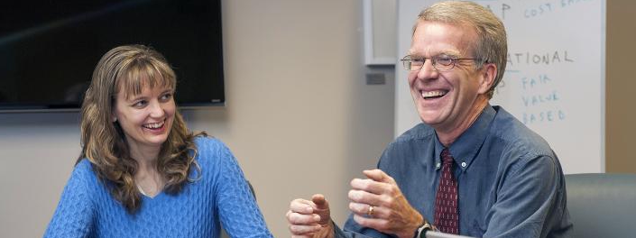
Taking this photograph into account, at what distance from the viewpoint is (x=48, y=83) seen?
112 inches

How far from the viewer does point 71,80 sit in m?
2.87

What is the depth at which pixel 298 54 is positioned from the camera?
3.22 m

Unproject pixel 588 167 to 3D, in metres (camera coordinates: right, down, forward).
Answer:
(1.01, 0.18, 2.78)

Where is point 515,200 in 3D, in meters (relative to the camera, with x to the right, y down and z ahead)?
(0.34, 0.14, 1.29)

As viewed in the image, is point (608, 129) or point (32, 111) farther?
point (608, 129)

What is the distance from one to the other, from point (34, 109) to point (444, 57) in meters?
1.96

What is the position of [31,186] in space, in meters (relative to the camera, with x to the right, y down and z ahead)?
(-1.16, 0.27, 3.01)

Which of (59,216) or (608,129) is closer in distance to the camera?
(59,216)

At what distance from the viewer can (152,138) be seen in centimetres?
183

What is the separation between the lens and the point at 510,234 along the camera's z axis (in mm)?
1259

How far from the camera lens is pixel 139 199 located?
1.78m

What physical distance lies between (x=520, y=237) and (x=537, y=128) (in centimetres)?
164

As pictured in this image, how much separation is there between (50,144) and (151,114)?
4.50 feet

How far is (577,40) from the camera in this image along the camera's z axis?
2781 mm

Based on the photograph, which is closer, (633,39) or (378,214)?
(378,214)

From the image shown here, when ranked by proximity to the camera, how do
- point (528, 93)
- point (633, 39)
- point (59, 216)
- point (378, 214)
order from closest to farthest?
point (378, 214) → point (59, 216) → point (528, 93) → point (633, 39)

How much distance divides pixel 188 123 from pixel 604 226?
6.50ft

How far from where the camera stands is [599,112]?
110 inches

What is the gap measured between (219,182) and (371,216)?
0.64m

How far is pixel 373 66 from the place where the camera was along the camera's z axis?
3270 mm

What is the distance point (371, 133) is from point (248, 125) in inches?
22.1

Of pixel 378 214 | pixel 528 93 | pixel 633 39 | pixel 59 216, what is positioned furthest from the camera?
pixel 633 39
